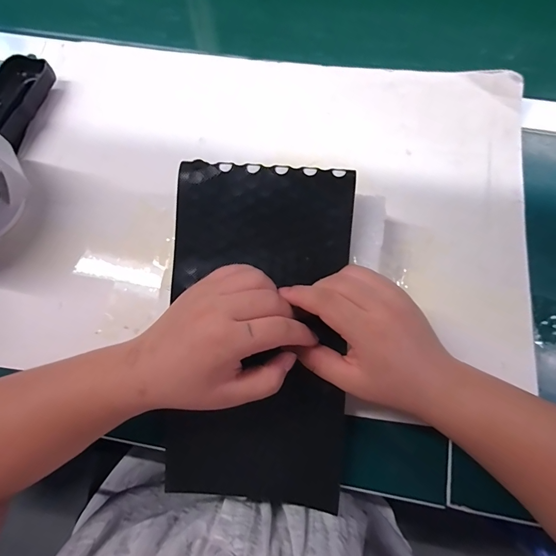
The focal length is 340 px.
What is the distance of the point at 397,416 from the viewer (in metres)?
0.273

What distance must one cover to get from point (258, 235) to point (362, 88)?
219 millimetres

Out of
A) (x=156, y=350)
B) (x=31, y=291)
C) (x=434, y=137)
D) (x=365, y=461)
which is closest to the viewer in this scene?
(x=156, y=350)

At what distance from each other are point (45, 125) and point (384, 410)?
43.0 centimetres

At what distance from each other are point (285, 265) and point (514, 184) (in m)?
0.241

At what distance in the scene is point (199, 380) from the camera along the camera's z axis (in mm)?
203

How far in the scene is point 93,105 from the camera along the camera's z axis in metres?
0.354

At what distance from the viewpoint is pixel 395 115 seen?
35.3 cm

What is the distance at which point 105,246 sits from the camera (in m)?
0.322

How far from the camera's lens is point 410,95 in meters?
0.358

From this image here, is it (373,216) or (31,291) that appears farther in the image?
(31,291)

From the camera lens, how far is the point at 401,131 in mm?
347

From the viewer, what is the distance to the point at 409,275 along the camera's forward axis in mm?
303

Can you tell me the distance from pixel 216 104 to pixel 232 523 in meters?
0.383

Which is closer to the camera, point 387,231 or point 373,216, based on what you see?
point 373,216

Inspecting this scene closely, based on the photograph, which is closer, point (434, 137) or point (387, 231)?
point (387, 231)

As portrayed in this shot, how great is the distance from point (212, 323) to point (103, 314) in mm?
150

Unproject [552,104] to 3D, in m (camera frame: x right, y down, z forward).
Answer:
(0.289, -0.182, 0.362)

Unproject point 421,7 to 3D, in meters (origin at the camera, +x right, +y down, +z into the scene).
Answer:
(0.407, -0.769, 0.976)

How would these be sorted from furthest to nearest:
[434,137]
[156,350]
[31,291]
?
[434,137] → [31,291] → [156,350]

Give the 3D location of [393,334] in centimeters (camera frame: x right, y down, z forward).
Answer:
(7.0, 3.4, 20.8)

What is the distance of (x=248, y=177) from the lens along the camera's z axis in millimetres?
264

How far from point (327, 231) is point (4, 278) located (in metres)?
0.294
